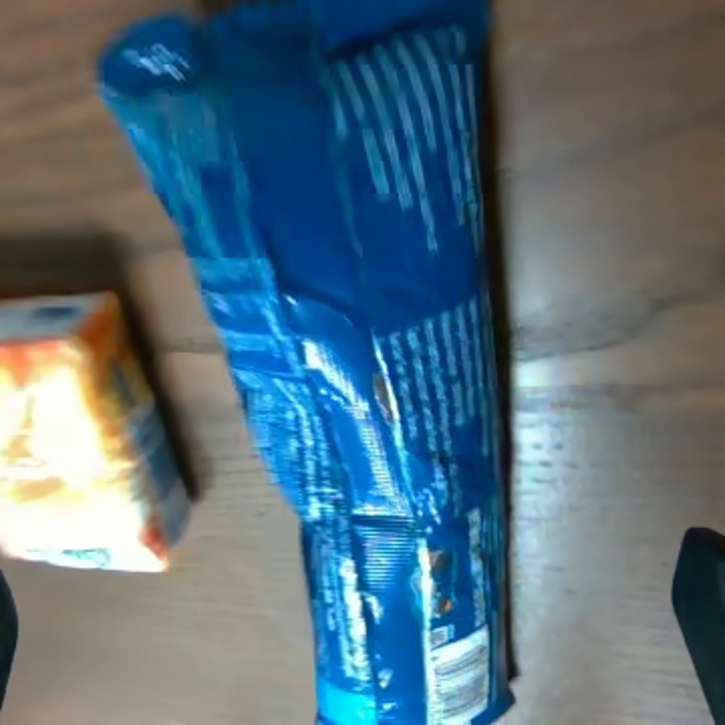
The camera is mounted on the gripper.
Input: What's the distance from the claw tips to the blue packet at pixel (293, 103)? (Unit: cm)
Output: 7.3
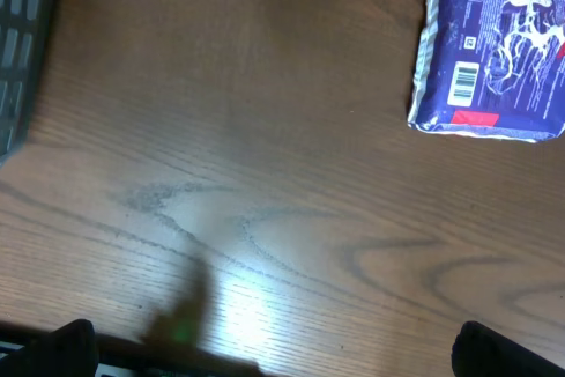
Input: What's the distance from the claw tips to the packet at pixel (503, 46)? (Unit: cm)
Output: 32.0
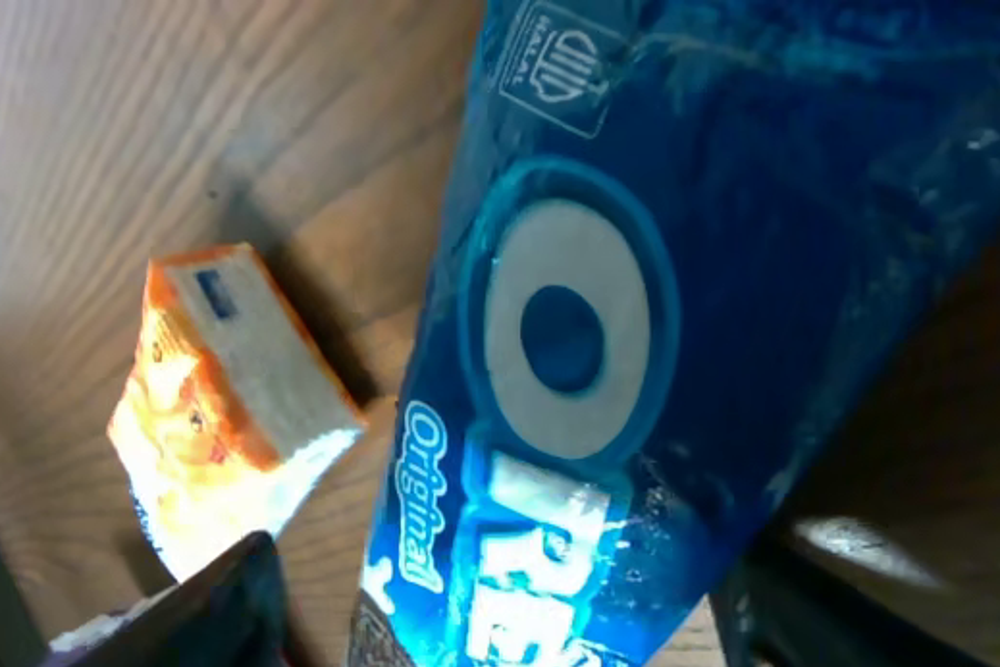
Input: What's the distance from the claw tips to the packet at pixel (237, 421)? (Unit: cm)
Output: 5.6
